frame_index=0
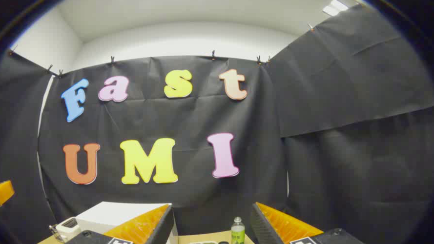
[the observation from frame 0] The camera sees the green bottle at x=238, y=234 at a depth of 49.5cm.
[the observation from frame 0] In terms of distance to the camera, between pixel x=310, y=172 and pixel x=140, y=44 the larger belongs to pixel x=140, y=44.
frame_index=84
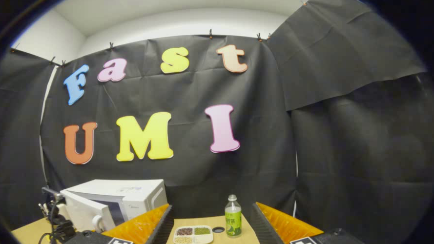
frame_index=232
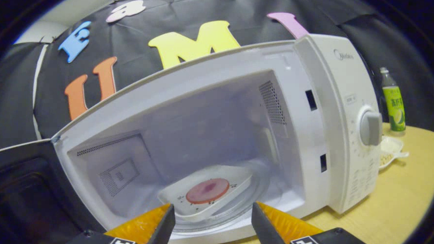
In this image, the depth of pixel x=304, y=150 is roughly 15.2cm.
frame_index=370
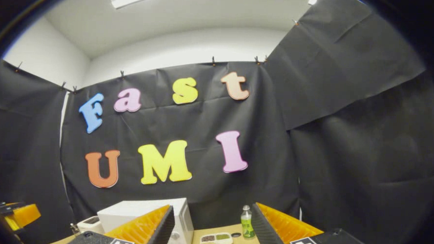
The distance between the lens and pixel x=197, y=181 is 92.0cm.
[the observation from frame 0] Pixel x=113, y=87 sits 90.1cm from the camera.
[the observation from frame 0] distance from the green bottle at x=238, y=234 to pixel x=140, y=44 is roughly 191.1cm
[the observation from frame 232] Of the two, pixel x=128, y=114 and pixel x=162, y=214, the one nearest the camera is pixel x=162, y=214.
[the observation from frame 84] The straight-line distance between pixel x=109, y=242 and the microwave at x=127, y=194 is 49.4cm.
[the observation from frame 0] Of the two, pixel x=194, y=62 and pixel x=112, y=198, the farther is pixel x=194, y=62.
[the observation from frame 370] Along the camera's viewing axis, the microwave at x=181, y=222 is 49.5cm out.
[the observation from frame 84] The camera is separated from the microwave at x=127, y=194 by 42.4cm.
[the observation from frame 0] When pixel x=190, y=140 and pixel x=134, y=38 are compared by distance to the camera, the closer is pixel x=190, y=140.
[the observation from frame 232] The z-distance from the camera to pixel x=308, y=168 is 15.1cm.
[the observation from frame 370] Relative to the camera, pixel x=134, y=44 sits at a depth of 176.1cm.
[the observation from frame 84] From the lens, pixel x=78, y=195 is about 35.7cm away.
